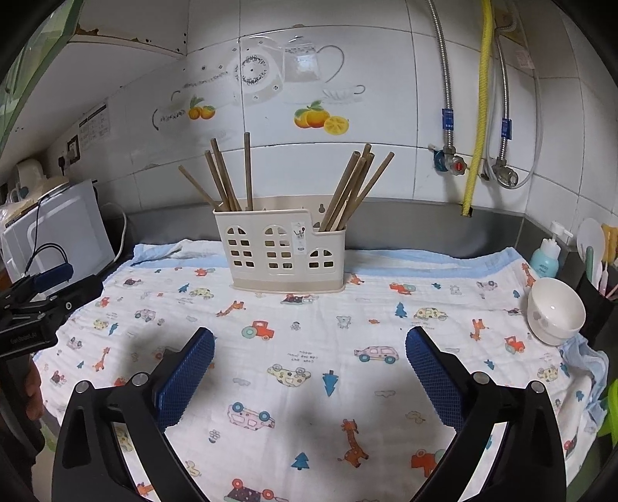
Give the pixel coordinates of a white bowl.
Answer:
[554, 309]

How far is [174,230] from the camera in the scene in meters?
0.498

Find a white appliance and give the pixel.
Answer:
(50, 232)

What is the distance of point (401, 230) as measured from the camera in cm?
44.6

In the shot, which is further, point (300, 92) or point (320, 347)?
point (300, 92)

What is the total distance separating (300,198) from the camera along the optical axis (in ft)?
1.186

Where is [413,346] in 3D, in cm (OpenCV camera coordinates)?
(5.0, 4.0, 10.1)

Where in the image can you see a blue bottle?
(544, 257)

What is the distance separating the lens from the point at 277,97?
35.9 cm

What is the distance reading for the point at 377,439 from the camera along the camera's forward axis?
17.7 cm

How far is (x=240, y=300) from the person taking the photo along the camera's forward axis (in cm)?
37.1

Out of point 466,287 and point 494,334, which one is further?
point 466,287

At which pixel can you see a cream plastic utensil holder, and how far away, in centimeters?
(281, 251), 34.4 centimeters

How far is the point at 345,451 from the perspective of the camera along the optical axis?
6.70 inches

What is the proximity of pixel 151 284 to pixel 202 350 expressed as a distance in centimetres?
42.1

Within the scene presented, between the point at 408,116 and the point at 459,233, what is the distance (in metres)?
0.263

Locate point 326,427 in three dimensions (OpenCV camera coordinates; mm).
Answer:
(18, 163, 194)

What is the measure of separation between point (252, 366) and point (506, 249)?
0.489 metres

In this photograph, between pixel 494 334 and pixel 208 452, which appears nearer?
pixel 208 452

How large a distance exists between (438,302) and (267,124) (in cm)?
43.6

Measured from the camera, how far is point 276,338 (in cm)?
30.1
